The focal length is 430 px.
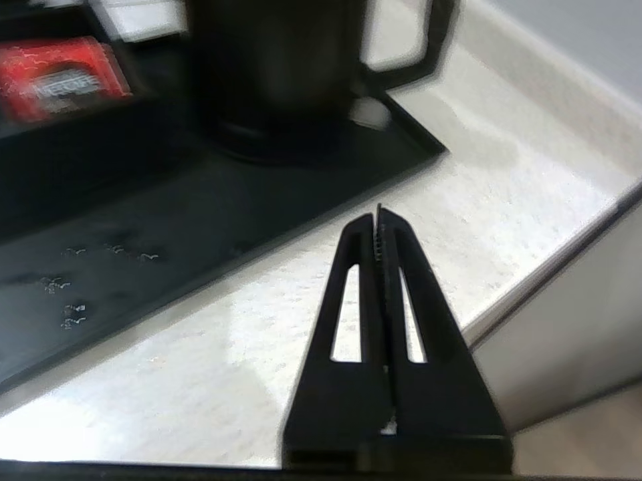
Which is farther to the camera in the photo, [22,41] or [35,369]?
[22,41]

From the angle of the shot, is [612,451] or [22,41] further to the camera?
[612,451]

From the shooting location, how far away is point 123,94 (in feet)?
0.883

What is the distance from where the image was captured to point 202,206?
11.46 inches

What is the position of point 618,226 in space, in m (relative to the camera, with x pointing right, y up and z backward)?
(0.275, 0.013, -0.381)

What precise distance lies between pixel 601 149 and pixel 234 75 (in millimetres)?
326

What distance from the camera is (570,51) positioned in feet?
1.251

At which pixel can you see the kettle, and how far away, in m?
[275,67], 0.266 m

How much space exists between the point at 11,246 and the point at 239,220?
0.444 ft

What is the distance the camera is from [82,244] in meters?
0.268

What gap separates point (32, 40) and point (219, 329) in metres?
0.224

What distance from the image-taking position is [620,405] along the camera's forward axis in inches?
42.21

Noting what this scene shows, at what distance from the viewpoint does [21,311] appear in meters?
0.242

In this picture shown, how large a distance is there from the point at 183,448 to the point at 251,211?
148mm

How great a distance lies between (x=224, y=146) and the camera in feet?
1.039

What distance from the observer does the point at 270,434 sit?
22.7 centimetres

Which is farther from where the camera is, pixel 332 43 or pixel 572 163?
pixel 572 163

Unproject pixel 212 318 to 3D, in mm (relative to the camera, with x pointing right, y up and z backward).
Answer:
(-65, -47, -259)
